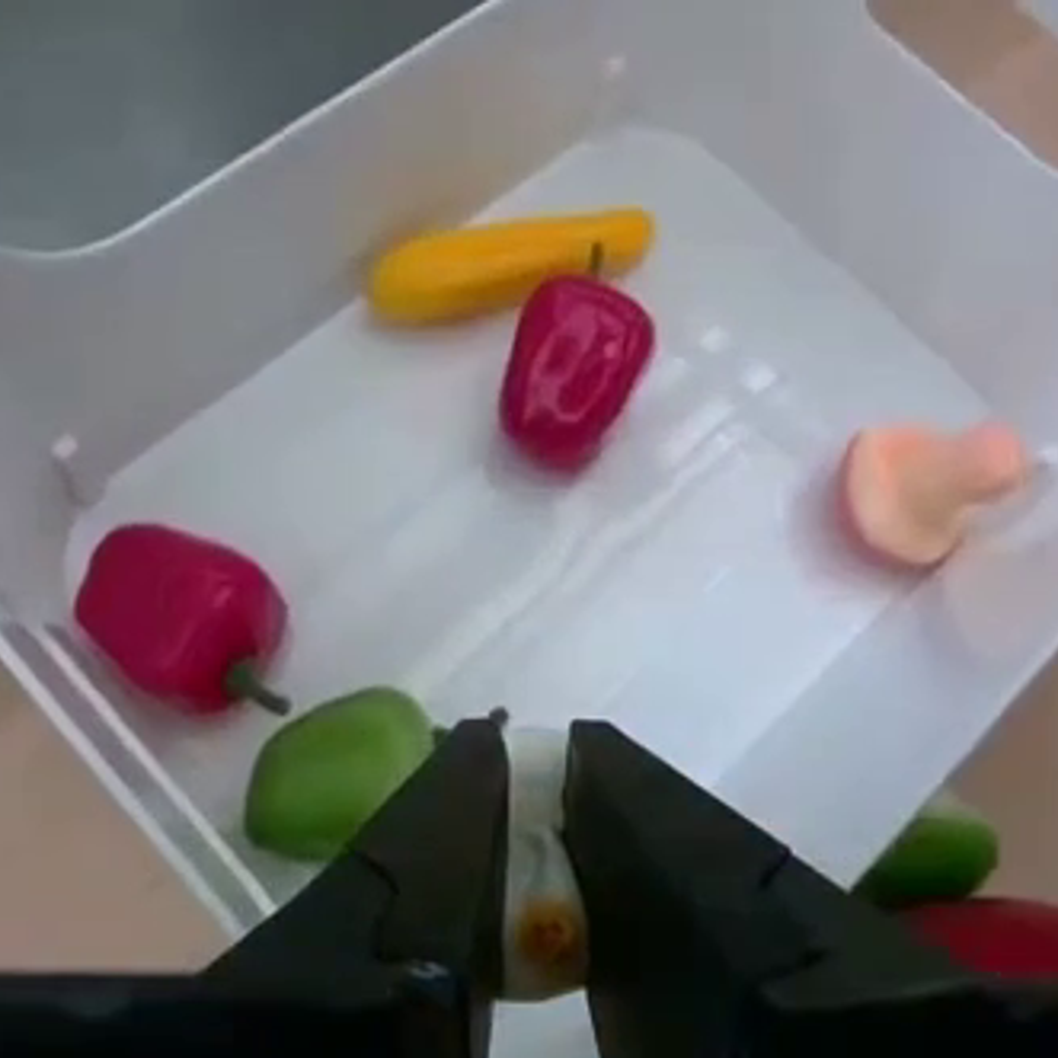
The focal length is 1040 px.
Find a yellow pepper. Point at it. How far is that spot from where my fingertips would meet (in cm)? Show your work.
Where the fingertips would meet: pixel (542, 767), depth ~ 11.0 cm
Yellow pepper: pixel (506, 260), depth ~ 21.1 cm
Ahead = object depth - fingertip depth = 21.1 - 11.0 = 10.1 cm
Right of the fingertips ~ 0.2 cm
Down from the fingertips ~ -8.6 cm
Straight-line distance = sqrt(ahead**2 + right**2 + down**2) = sqrt(10.1**2 + 0.2**2 + (-8.6)**2) = 13.3 cm
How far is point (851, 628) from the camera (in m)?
0.21
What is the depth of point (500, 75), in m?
0.20
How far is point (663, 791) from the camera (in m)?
0.09
